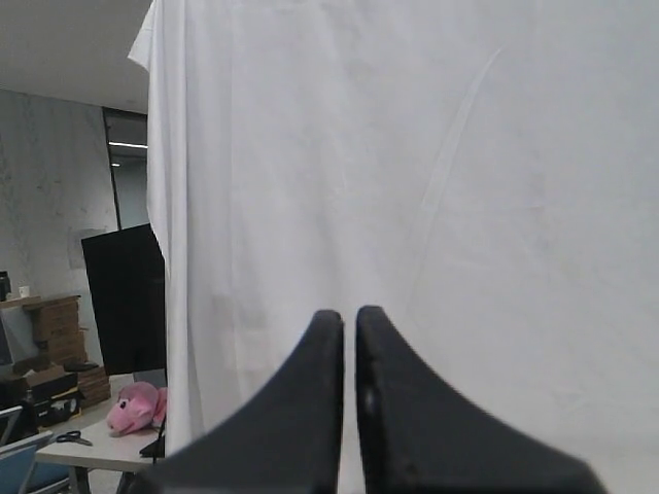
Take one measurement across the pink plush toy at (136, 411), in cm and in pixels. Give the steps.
Physical size ≈ 11.8 cm
Opposite edges: (136, 383), (136, 430)
Size in the image = 430 − 383 = 47 px
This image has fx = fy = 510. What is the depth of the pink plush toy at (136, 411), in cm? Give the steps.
Distance from the camera = focal length × physical size ÷ size in the image = 510 × 11.8 ÷ 47 = 128.0 cm
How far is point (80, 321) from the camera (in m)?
4.268
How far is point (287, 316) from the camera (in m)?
0.856
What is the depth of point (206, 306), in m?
0.914
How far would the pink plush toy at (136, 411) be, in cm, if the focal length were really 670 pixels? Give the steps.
Distance from the camera = focal length × physical size ÷ size in the image = 670 × 11.8 ÷ 47 = 168.2 cm
